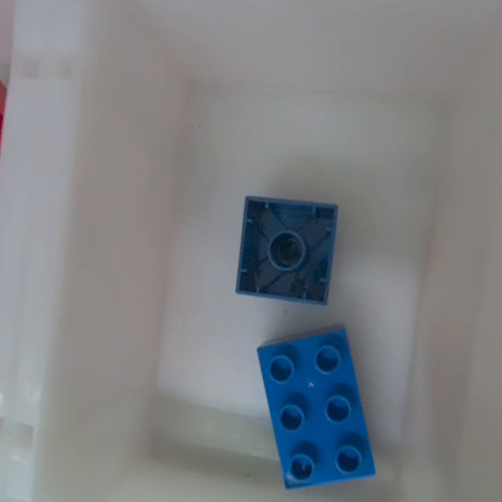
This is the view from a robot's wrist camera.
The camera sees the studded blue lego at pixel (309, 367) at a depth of 0.17 metres.
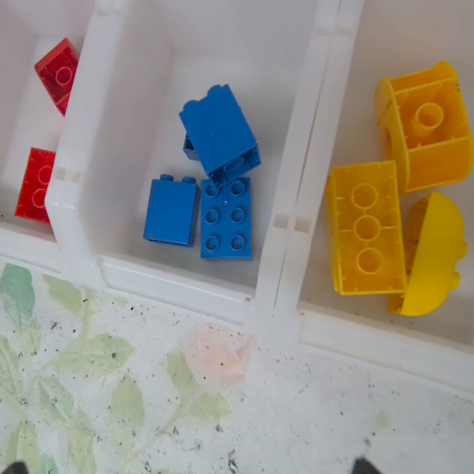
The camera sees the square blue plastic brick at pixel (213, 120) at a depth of 0.22 metres.
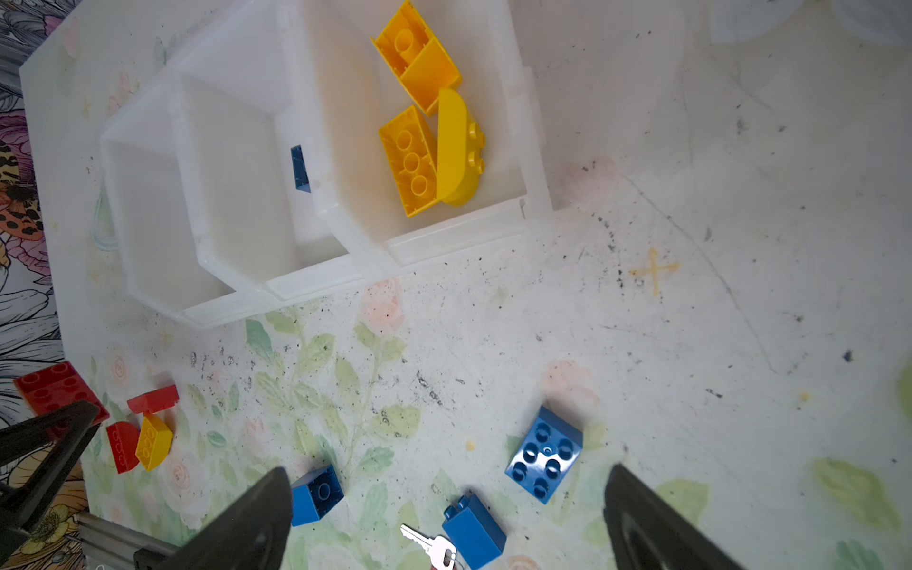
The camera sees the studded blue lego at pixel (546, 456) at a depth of 0.21 metres.
